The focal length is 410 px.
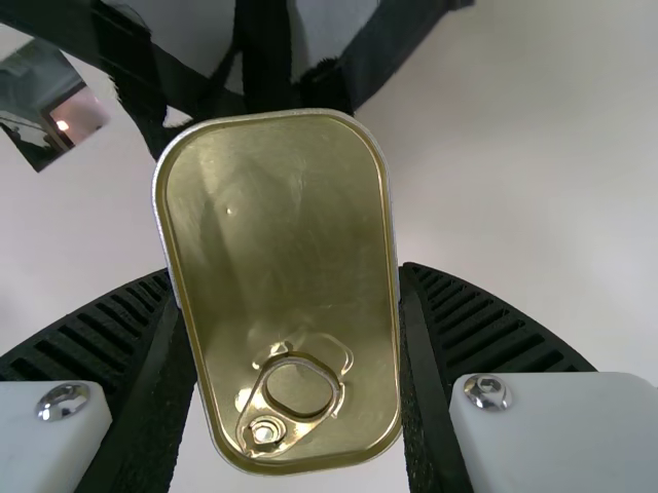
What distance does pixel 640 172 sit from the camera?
283 millimetres

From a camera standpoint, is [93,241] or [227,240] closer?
[227,240]

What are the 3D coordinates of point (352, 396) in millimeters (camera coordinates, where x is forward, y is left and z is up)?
(106, -6, -40)

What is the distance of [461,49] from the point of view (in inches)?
10.72

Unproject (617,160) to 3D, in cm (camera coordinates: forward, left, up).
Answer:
(28.2, -20.3, 6.0)

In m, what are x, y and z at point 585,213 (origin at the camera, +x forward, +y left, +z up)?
(0.281, -0.180, 0.023)

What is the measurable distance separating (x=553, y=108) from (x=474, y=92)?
5.8 cm

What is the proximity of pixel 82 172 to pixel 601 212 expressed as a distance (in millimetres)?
352

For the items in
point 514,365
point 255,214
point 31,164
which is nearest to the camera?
point 514,365

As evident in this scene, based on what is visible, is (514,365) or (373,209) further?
(373,209)

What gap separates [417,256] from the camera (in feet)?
0.90

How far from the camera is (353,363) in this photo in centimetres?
10.5

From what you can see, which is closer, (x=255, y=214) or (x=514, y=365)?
(x=514, y=365)

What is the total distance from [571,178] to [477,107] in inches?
3.26

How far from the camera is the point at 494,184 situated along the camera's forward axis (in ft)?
0.91

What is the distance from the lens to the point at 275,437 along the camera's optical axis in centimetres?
10.5

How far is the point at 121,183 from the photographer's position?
25.9 centimetres

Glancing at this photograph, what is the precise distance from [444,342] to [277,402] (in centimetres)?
4.7

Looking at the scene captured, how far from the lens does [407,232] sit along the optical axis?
27.3 centimetres

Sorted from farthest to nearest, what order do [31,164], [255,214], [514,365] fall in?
[31,164] > [255,214] > [514,365]

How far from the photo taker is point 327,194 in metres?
0.10

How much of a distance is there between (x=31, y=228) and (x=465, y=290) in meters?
0.27

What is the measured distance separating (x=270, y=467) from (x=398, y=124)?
8.83 inches
